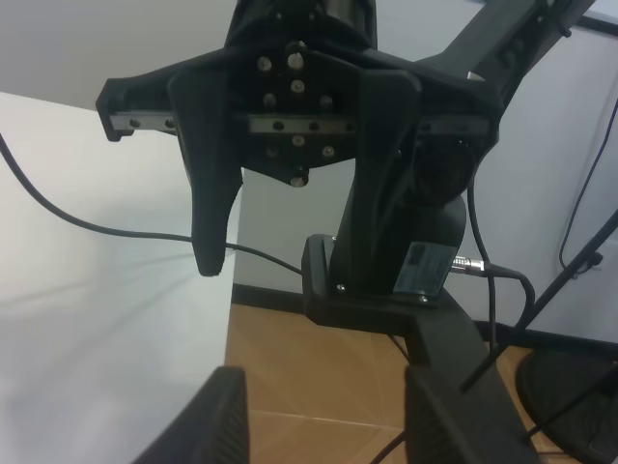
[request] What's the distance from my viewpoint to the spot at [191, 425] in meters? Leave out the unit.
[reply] 0.095
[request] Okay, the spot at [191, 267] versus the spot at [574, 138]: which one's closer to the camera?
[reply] spot at [191, 267]
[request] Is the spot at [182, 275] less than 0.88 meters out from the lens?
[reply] Yes
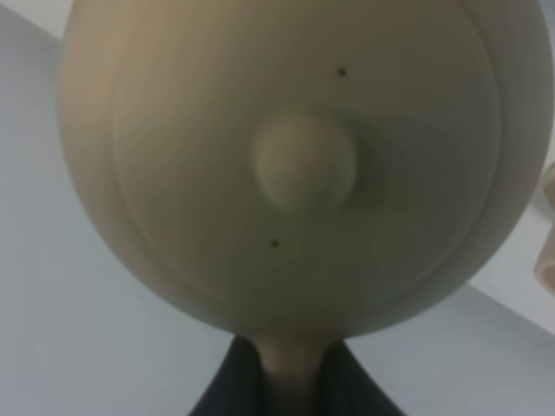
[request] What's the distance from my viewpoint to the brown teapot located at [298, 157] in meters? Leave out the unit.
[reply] 0.086
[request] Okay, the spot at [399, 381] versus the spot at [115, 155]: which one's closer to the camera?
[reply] spot at [115, 155]
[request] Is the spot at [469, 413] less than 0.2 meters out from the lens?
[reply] No
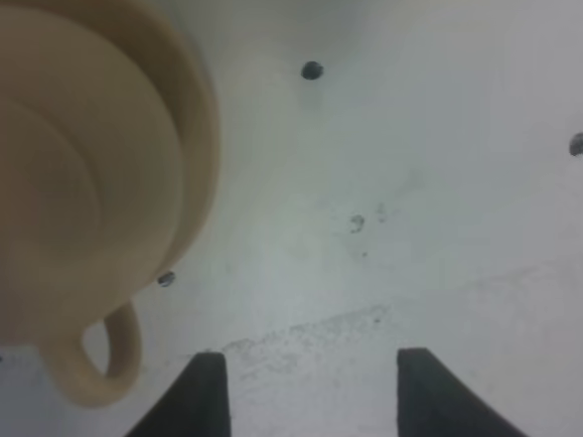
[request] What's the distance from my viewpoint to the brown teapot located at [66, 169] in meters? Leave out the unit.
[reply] 0.139
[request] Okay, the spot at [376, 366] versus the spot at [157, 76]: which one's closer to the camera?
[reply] spot at [157, 76]
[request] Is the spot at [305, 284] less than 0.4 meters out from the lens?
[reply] Yes
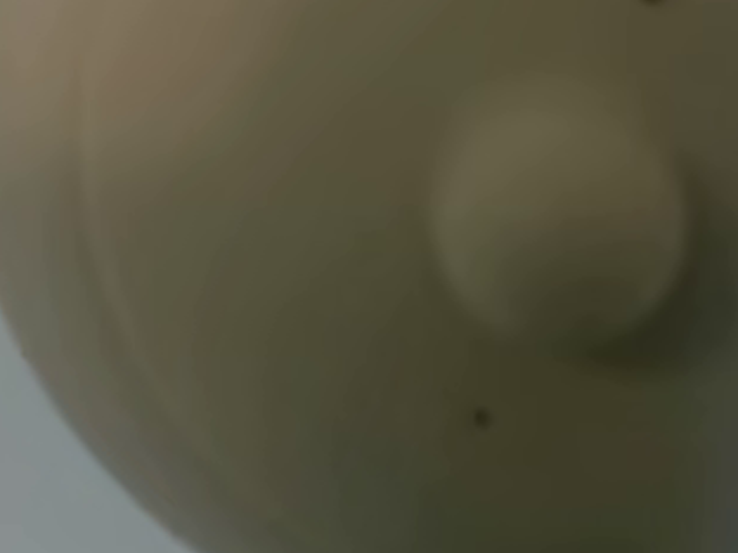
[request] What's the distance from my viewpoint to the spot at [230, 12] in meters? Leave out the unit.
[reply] 0.087
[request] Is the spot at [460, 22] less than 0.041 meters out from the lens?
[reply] No
